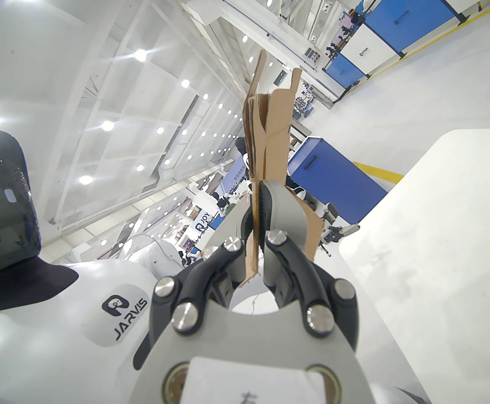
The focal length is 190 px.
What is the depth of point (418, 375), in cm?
31.8
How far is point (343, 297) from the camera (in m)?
0.067
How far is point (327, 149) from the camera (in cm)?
148.7
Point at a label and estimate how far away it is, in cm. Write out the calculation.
Position in the image: (108, 323)
Endpoints: (93, 341), (136, 286)
Size in the image = √((136 - 93)² + (341 - 286)²) = 70 px
True size ≈ 8.9 cm
Depth = focal length · true size / size in the image = 190 · 8.9 / 70 = 24.2 cm
